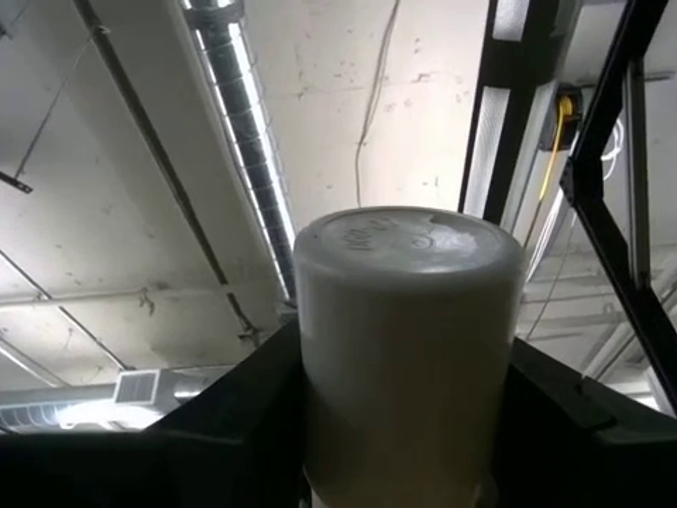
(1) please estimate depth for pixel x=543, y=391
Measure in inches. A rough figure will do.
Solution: Its depth is about 3 inches.
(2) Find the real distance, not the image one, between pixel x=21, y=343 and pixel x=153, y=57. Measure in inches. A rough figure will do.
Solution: approx 107 inches
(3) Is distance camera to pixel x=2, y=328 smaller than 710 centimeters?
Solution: Yes.
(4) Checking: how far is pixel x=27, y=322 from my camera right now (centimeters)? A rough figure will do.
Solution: Around 330 centimeters.
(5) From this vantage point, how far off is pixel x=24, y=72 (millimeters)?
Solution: The depth is 1935 millimeters.
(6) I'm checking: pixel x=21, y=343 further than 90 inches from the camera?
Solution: Yes.
